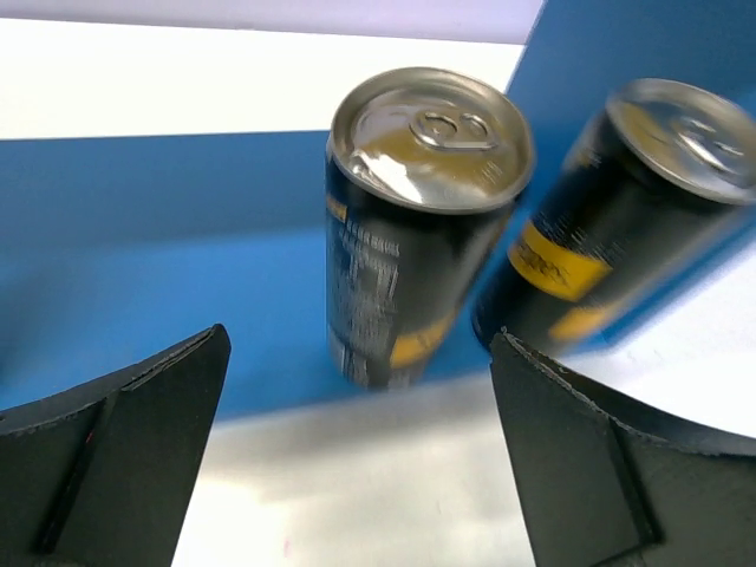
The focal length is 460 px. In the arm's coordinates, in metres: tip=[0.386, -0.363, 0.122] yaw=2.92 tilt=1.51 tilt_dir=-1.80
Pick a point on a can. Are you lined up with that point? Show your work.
Can: pixel (429, 150)
Where the gripper would land, going straight down: (323, 439)
Offset right in the image ≈ 0.008 m
Offset up in the image ≈ 0.025 m
Image right, in the arm's axes = (cos(yaw), sin(yaw)) = (cos(2.92), sin(2.92)) = (-0.976, 0.220)
Image up, in the arm's axes = (-sin(yaw), cos(yaw)) = (-0.220, -0.976)
Move = offset right × image right + offset up × image up = 0.008 × (-0.976, 0.220) + 0.025 × (-0.220, -0.976) = (-0.013, -0.023) m
Goal = tip + move = (0.386, -0.363) + (-0.013, -0.023) = (0.373, -0.386) m
Distance to move = √((-0.013)² + (-0.023)²) = 0.026 m
Lined up (within 0.02 m)? 0.026 ≥ 0.02, so no
